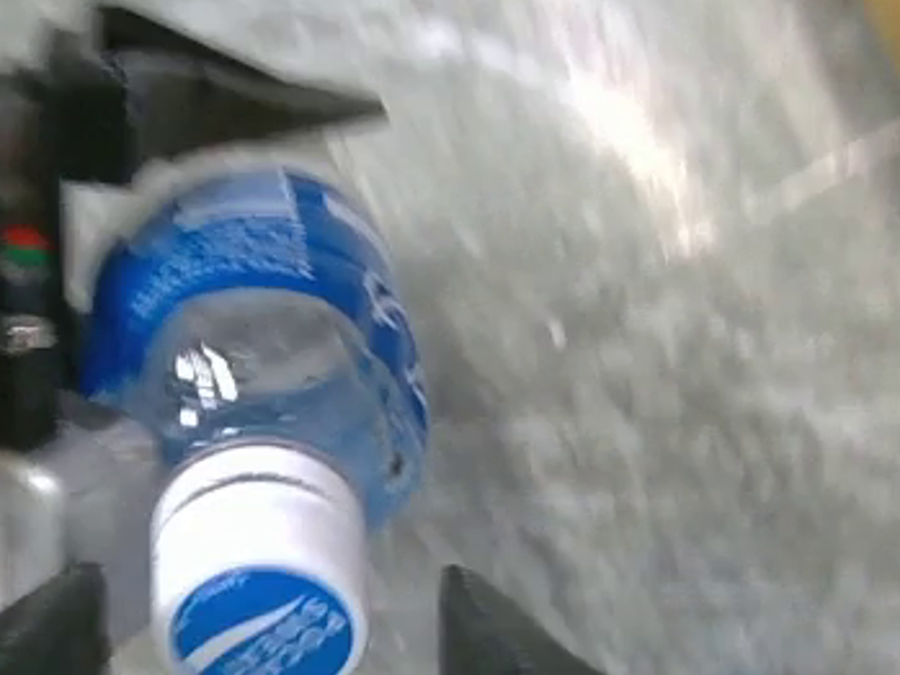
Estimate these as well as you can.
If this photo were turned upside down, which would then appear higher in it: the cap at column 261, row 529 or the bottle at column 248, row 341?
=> the cap
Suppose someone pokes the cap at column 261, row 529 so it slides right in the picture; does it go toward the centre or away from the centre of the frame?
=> toward the centre
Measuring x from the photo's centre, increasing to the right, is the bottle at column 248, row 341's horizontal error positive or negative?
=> negative
